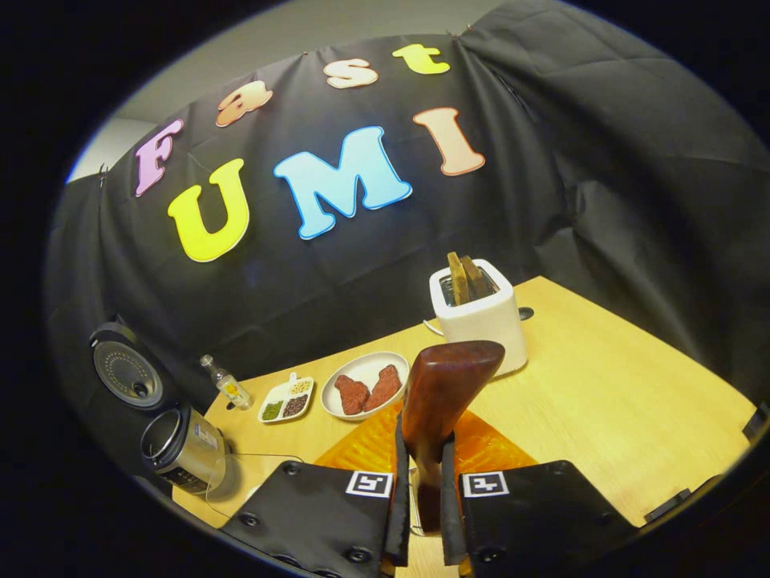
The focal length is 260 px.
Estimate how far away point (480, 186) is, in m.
0.77
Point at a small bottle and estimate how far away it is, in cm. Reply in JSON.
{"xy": [225, 382], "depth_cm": 48.1}
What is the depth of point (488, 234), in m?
0.83
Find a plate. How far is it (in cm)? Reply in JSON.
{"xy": [364, 366], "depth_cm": 55.7}
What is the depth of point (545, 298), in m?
0.59
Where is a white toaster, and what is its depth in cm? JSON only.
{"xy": [485, 318], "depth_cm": 34.1}
